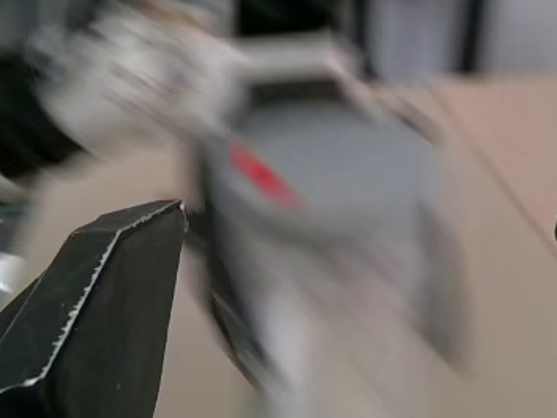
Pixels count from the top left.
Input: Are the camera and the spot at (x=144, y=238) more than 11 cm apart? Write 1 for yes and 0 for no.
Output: 0
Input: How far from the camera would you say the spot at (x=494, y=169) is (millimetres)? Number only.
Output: 561
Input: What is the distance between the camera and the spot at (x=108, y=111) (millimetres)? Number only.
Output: 289
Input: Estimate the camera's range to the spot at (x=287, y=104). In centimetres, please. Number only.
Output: 17.3
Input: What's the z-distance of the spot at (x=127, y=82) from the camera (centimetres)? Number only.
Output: 28.2
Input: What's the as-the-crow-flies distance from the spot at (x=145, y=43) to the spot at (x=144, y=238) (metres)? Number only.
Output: 0.209
